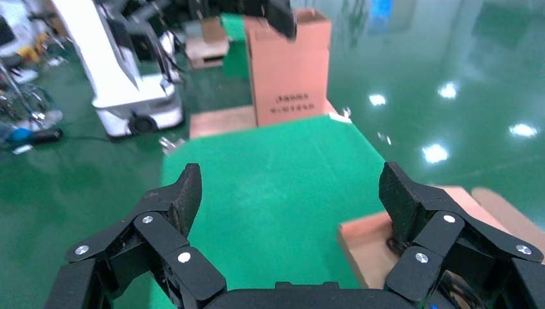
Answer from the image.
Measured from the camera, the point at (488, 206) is 59.8 cm away.
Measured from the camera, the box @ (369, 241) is 55.6 cm away.
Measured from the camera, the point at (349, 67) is 252.7 cm away.
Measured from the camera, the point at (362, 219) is 54.2 cm away.
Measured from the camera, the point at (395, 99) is 208.0 cm away.
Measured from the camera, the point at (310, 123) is 90.5 cm away.
